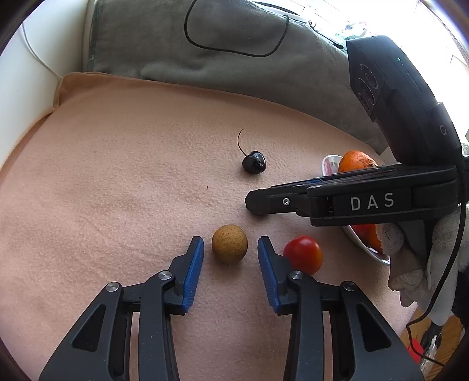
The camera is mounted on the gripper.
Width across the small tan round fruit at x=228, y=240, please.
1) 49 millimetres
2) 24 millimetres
2)
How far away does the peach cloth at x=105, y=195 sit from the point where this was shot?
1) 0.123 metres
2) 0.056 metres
1)
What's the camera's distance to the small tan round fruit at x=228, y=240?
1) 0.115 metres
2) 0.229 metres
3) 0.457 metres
1)
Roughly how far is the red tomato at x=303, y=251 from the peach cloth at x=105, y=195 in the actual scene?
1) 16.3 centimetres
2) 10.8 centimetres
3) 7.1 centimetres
1)
